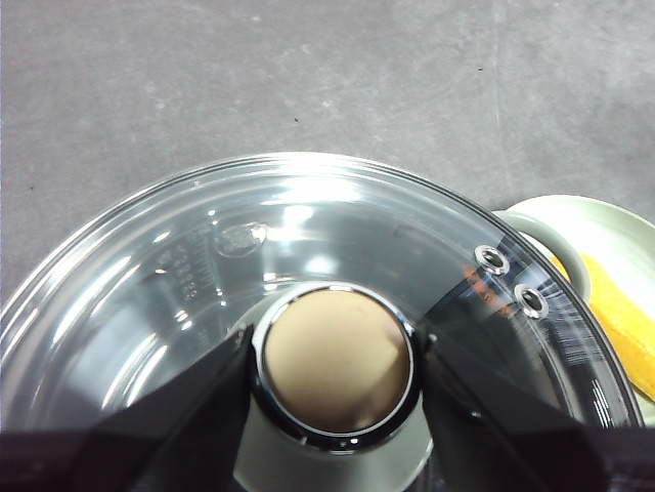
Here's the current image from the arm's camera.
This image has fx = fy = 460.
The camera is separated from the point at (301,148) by 17.0 in.
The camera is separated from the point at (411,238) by 9.2 in.
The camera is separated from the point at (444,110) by 19.2 in.
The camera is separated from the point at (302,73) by 19.3 in.
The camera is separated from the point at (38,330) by 7.2 in.
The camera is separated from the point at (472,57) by 21.5 in.
